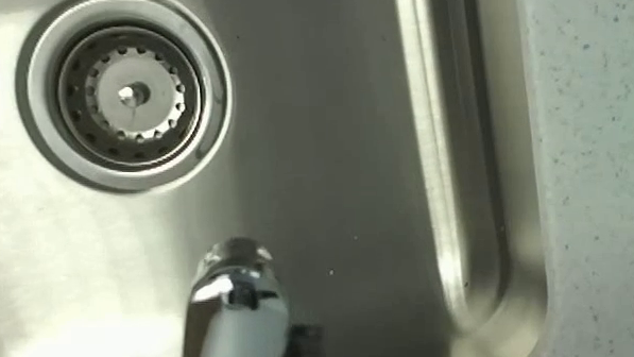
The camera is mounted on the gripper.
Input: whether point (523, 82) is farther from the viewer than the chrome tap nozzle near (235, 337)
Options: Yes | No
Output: Yes
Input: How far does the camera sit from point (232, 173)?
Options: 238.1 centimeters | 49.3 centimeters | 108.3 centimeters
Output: 49.3 centimeters
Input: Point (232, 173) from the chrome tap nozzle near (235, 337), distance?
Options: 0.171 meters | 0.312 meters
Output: 0.312 meters
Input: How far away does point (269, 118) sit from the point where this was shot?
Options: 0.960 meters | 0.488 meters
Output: 0.488 meters
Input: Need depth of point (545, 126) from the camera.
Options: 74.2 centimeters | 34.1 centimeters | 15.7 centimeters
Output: 34.1 centimeters
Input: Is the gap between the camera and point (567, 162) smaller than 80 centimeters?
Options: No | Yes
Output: Yes
